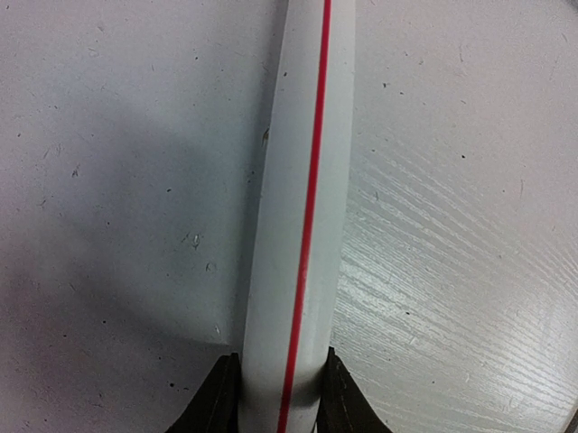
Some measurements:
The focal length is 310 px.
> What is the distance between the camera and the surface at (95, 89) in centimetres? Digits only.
10.0
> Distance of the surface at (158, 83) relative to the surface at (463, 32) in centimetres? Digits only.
14.3
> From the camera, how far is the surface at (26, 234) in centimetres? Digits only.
9.2
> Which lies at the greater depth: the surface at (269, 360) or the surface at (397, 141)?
surface at (397, 141)
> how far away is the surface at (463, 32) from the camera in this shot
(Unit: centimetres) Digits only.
11.6
